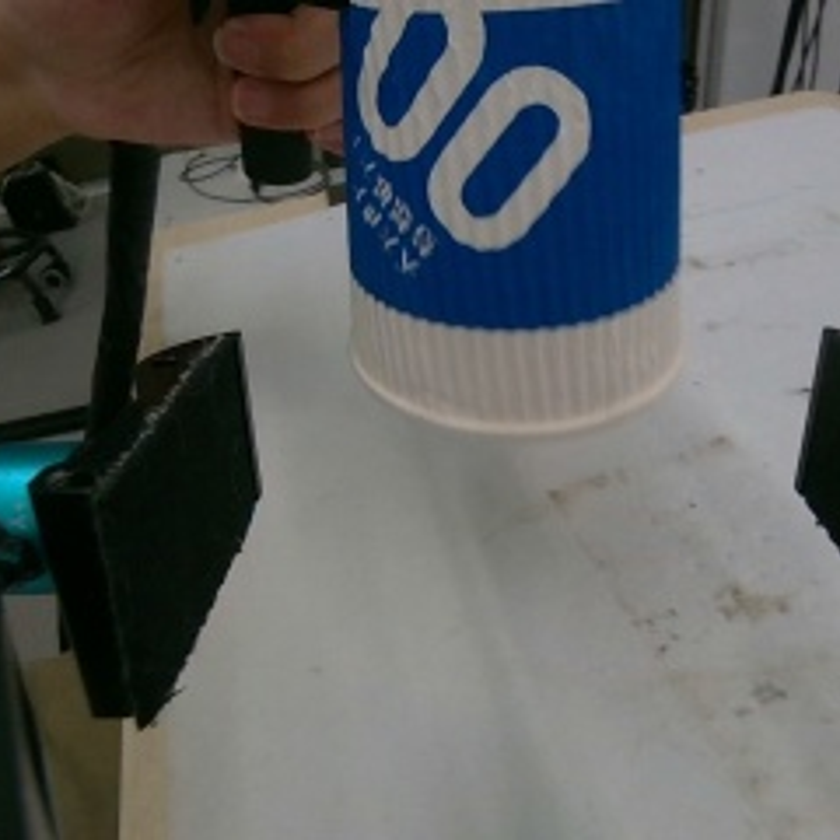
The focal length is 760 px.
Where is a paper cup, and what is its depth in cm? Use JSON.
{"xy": [512, 96], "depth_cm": 12.1}
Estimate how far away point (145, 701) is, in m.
0.076
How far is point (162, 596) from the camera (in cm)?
8.0
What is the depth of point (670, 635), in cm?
22.8
